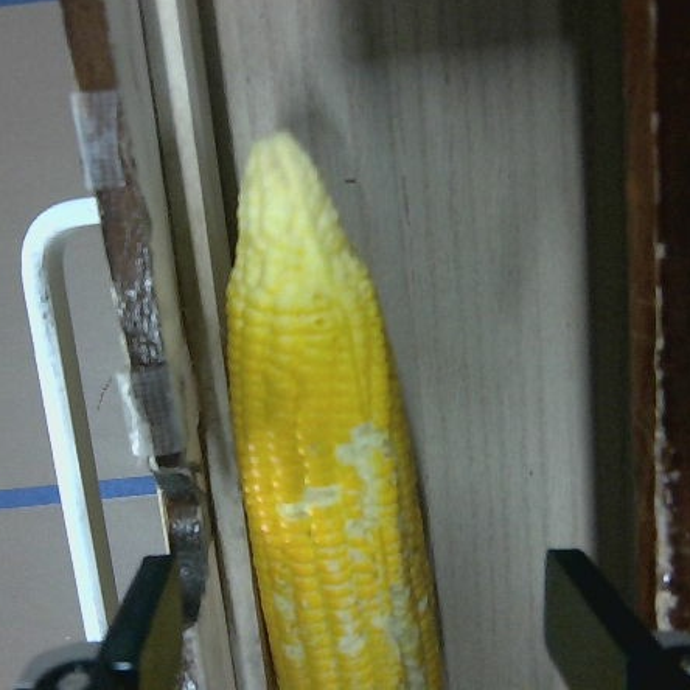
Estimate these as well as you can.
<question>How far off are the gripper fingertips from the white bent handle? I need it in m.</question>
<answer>0.120</answer>
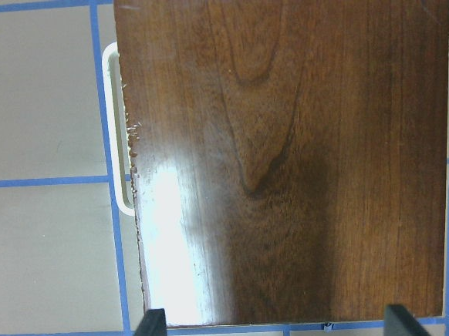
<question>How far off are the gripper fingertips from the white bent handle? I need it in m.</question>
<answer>0.289</answer>
